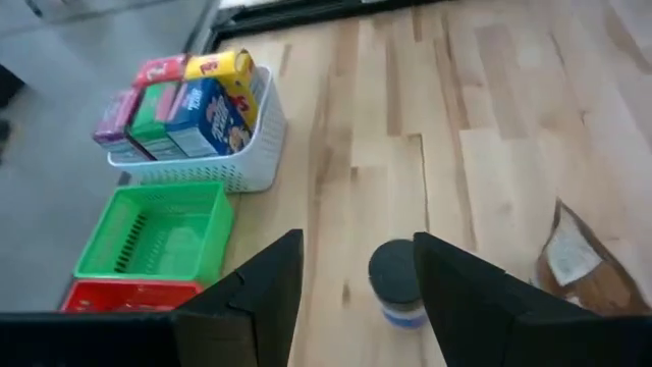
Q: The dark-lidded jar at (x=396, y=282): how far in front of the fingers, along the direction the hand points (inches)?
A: about 3.4 in
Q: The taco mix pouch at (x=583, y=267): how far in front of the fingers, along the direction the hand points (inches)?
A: about 3.8 in
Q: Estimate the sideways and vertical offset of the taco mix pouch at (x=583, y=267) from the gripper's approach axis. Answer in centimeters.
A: 16.5 cm to the right, then 7.4 cm down
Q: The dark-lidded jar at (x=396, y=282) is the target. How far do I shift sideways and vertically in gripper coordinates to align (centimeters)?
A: 3.4 cm to the right, then 7.8 cm down
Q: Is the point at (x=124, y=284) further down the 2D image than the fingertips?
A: yes
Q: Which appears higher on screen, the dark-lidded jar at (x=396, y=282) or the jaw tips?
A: the jaw tips
